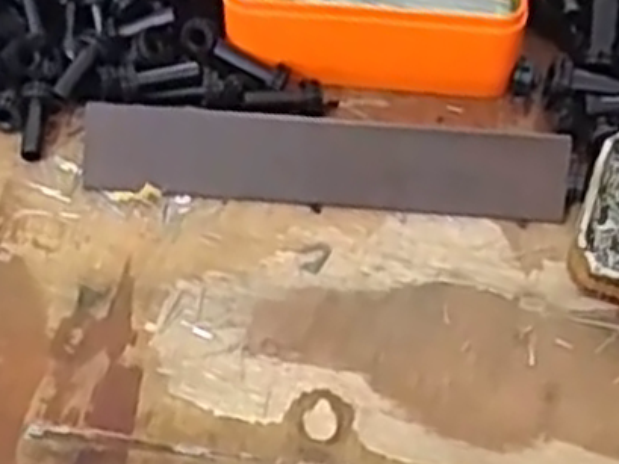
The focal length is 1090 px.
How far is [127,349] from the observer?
1.462ft

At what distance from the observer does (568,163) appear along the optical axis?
0.482 metres

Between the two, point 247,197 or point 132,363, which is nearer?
point 132,363

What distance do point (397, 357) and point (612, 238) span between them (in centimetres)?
10.8

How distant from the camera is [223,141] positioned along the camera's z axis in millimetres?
490

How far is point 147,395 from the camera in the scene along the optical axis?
17.02 inches

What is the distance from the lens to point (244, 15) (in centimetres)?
52.3

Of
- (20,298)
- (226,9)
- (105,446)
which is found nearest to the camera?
(105,446)

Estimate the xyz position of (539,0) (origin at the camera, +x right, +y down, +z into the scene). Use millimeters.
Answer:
(113, -114, 538)

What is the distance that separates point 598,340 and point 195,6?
0.254 metres

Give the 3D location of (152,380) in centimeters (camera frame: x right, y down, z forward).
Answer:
(-6.3, 6.0, 43.7)

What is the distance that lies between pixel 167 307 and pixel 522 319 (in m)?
0.150

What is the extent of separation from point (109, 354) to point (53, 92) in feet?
0.459

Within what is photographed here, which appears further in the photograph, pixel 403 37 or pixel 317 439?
pixel 403 37

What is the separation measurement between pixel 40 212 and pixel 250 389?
5.25 inches

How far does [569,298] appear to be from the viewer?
0.465 meters

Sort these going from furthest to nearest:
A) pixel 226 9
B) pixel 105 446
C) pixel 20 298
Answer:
1. pixel 226 9
2. pixel 20 298
3. pixel 105 446

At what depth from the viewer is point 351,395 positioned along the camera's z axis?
43.4 cm

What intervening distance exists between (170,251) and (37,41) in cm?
13.5

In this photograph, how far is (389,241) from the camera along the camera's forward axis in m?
0.481

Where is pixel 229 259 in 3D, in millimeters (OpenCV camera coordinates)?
(-35, 12, 475)

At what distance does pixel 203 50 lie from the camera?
20.77 inches

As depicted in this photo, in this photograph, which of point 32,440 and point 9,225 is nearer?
point 32,440
